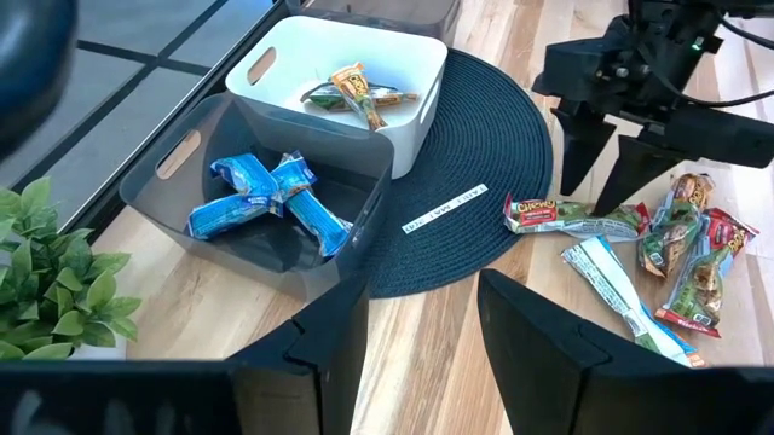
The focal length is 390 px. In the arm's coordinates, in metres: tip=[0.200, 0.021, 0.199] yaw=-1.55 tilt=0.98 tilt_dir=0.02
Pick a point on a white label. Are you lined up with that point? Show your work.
White label: at (479, 189)
Going straight down, the gripper lands at: (406, 422)
Error right in the image: about 0.078 m
Error up in the image: about 0.208 m
Image right, in the arm's axes = (cos(yaw), sin(yaw)) = (cos(-1.55), sin(-1.55)) = (0.021, -1.000)
Image up, in the arm's axes = (-sin(yaw), cos(yaw)) = (1.000, 0.021)
Move = error right * image right + error up * image up = 0.078 * (0.021, -1.000) + 0.208 * (1.000, 0.021) = (0.210, -0.074) m
New position = tip + move = (0.200, 0.021) + (0.210, -0.074) = (0.410, -0.053) m
Distance to move = sqrt(0.210^2 + (-0.074)^2) = 0.223 m
Lined up (within 0.02 m)? 0.223 >= 0.02, so no
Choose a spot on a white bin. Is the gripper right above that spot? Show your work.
White bin: at (310, 46)
Going straight down, the gripper lands at: (406, 422)
Error right in the image: about -0.105 m
Error up in the image: about 0.386 m
Image right, in the arm's axes = (cos(yaw), sin(yaw)) = (cos(-1.55), sin(-1.55)) = (0.021, -1.000)
Image up, in the arm's axes = (-sin(yaw), cos(yaw)) = (1.000, 0.021)
Move = error right * image right + error up * image up = -0.105 * (0.021, -1.000) + 0.386 * (1.000, 0.021) = (0.384, 0.113) m
New position = tip + move = (0.200, 0.021) + (0.384, 0.113) = (0.584, 0.134) m
Distance to move = sqrt(0.384^2 + 0.113^2) = 0.400 m
Lined up (within 0.02 m)? 0.400 >= 0.02, so no
